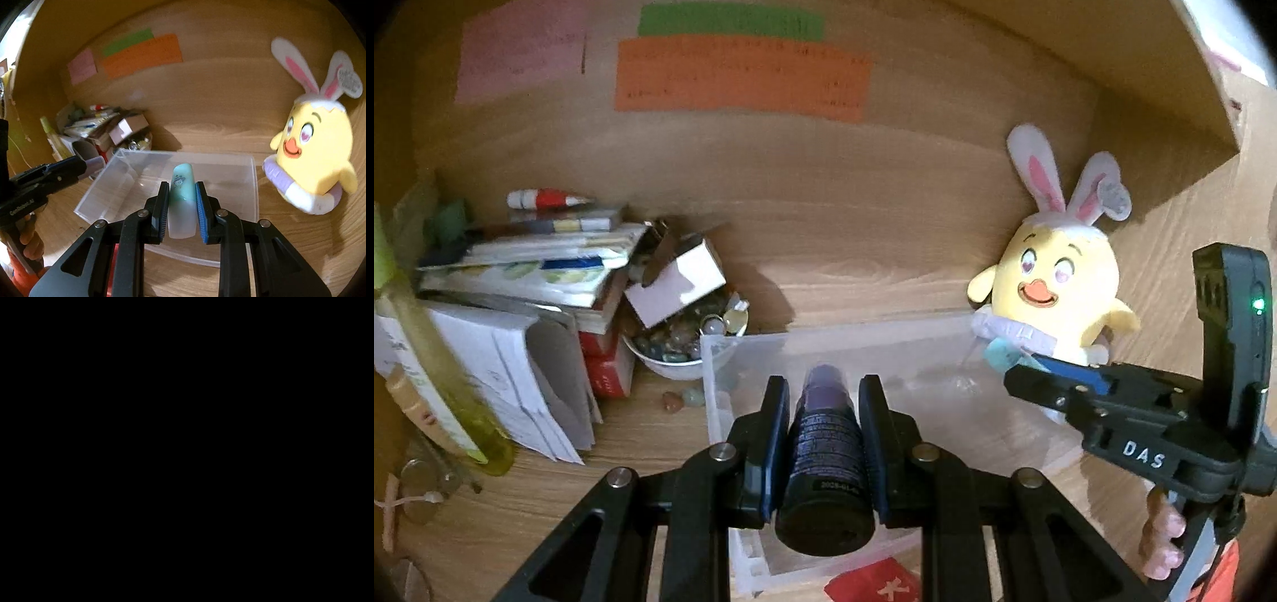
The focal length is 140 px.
lens-to-teal tube at (182, 201) distance:
10.3 cm
the surface at (212, 80) distance from the teal tube at (182, 201):
22.7 cm
the surface at (248, 157) distance from viewpoint:
20.2 cm
the surface at (75, 231) camera depth:
21.1 cm
the surface at (212, 80)/the surface at (98, 73) closer to camera:
the surface at (212, 80)
point-to-point distance the surface at (248, 157)–the surface at (75, 231):
38.1 cm
which farther the surface at (73, 118) vs the surface at (244, 129):
the surface at (73, 118)
line length the surface at (152, 257) to the surface at (244, 129):
30.1 cm
